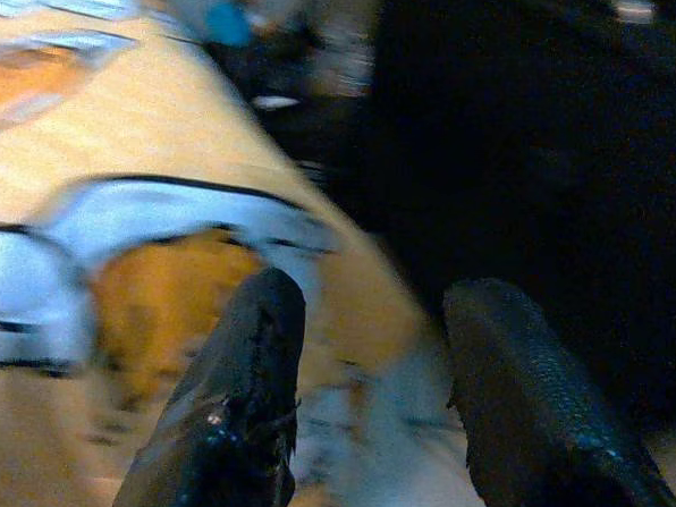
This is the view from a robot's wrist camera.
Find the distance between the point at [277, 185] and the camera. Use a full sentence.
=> From where the picture was taken, the point at [277, 185] is about 383 millimeters away.
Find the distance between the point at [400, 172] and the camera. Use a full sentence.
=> From where the picture was taken, the point at [400, 172] is about 864 millimeters away.
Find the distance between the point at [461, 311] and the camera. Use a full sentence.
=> From where the picture was taken, the point at [461, 311] is about 91 millimeters away.
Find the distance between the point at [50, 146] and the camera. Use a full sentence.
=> From where the picture was taken, the point at [50, 146] is about 335 millimeters away.
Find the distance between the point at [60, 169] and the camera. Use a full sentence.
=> From where the picture was taken, the point at [60, 169] is about 324 millimeters away.
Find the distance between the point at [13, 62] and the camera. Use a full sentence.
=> From where the picture was taken, the point at [13, 62] is about 407 millimeters away.
